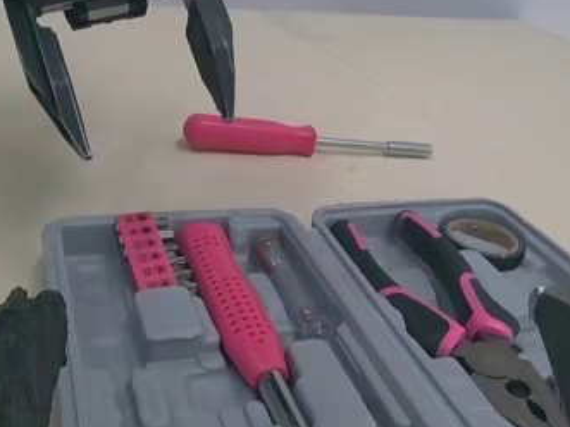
**Question:** point (226, 142) further from lens than point (92, 195)
Answer yes or no.
**Answer:** yes

**Question:** Hey, which is nearer the camera, point (433, 405) or the loose screwdriver @ (274, 136)? Answer in a sentence.
**Answer:** Looking at point (433, 405) and the loose screwdriver @ (274, 136), the camera sits closer to point (433, 405).

**Question:** What's the camera's distance to point (278, 202)? Answer in a sentence.
**Answer:** The scene depth at point (278, 202) is 38.4cm.

**Question:** Depth order question: does point (169, 186) come after point (80, 303) going away from the camera? Answer yes or no.
**Answer:** yes

**Question:** How far does the camera sit from point (514, 221)? Answer in a sentence.
**Answer:** Relative to the camera, point (514, 221) sits at a depth of 36.5cm.

**Question:** distance between point (514, 221) and point (80, 303)? Answer in a sentence.
**Answer:** Going straight from point (514, 221) to point (80, 303) covers 22.9cm.

